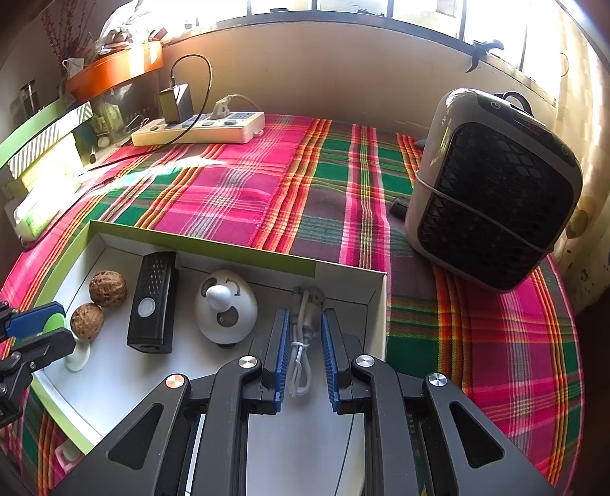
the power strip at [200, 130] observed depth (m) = 0.298
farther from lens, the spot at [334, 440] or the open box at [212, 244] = open box at [212, 244]
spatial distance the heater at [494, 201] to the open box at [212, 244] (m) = 0.172
